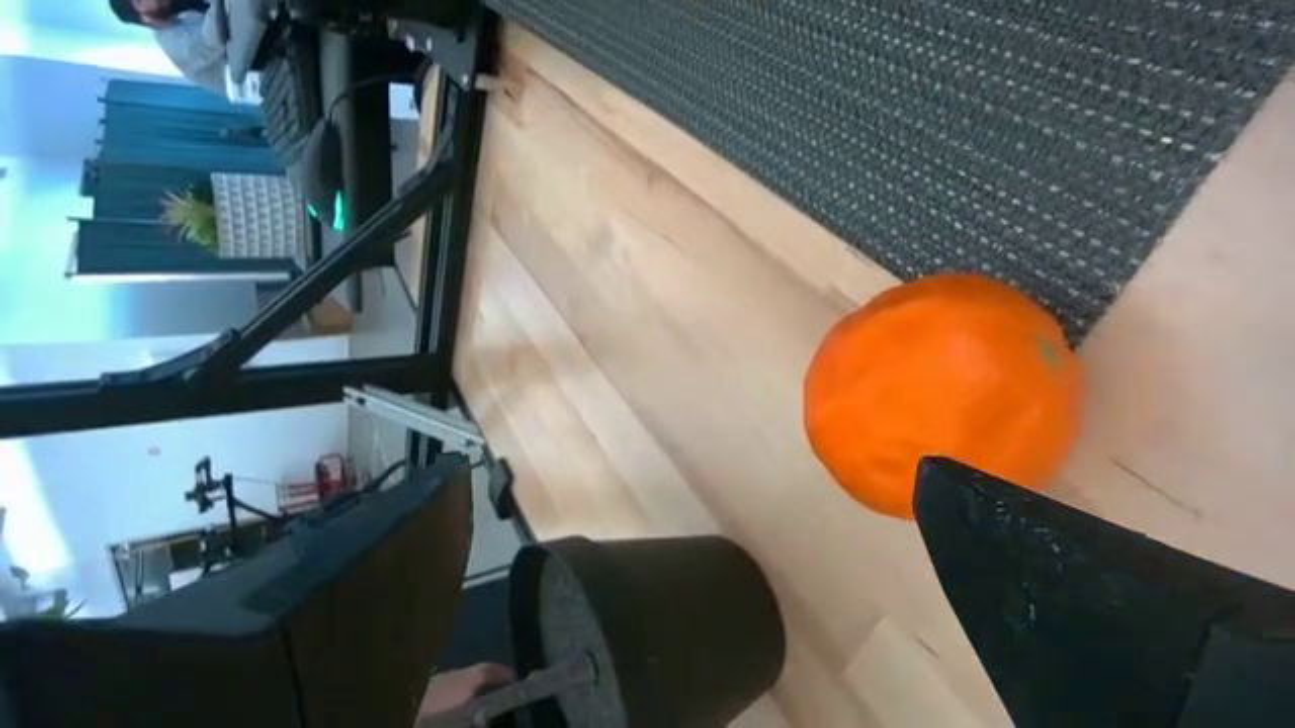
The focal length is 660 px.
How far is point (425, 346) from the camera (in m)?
0.714
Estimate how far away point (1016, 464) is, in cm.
16.5
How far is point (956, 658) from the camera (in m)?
0.236
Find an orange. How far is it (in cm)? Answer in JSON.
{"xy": [941, 395], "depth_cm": 16.4}
